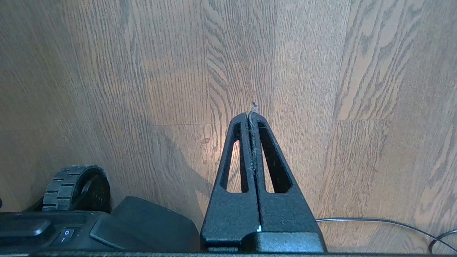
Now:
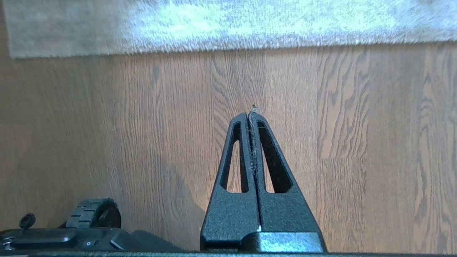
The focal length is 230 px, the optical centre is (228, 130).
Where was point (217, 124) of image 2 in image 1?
[213, 77]
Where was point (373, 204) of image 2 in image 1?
[388, 168]
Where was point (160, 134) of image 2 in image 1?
[141, 91]
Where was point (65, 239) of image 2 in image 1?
[38, 232]
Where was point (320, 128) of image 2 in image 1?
[342, 84]
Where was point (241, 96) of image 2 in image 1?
[244, 41]
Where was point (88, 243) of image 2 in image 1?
[66, 232]
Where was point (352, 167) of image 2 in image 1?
[372, 130]
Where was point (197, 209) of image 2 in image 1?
[192, 173]
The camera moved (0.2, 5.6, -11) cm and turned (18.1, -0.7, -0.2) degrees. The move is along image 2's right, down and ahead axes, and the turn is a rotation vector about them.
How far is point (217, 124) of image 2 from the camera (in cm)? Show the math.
Match in image 1: (213, 77)
Lens distortion: small
Corrected for the turn = (213, 77) rotated by (-18.1, 0.7, 0.2) degrees = (216, 151)
Disparity in y = 151 - 124 = 27 px
Pixels from centre = 151 - 130 = 21 px
Depth = (focal length * move down - pixels from centre * move ahead) / disparity = (230 * 5.6 - 21 * (-11)) / 27 = (1288 - (-231)) / 27 = 1519 / 27 = 56.3 cm
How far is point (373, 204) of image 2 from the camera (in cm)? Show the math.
Match in image 1: (388, 168)
Lens distortion: small
Corrected for the turn = (388, 168) rotated by (-18.1, 0.7, 0.2) degrees = (410, 251)
Disparity in y = 251 - 204 = 47 px
Pixels from centre = 251 - 130 = 121 px
Depth = (focal length * move down - pixels from centre * move ahead) / disparity = (230 * 5.6 - 121 * (-11)) / 47 = (1288 - (-1331)) / 47 = 2619 / 47 = 55.7 cm
